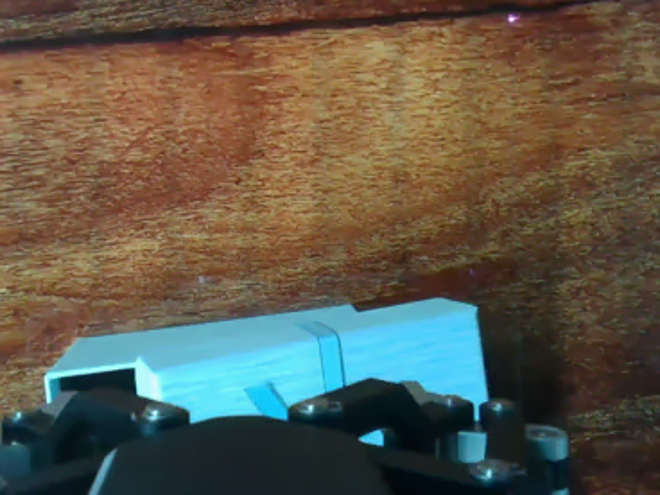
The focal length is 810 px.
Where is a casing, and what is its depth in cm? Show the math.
Position in the image: (291, 356)
Edge pixels: (43, 381), (482, 348)
Apparent size = √((482 - 43)² + (381 - 348)²) = 440 px
Physical size ≈ 19.1 cm
Distance = focal length × physical size / apparent size = 810 × 19.1 / 440 = 35.2 cm
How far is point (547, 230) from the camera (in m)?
0.427
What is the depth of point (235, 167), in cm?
42.5
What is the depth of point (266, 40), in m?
0.425
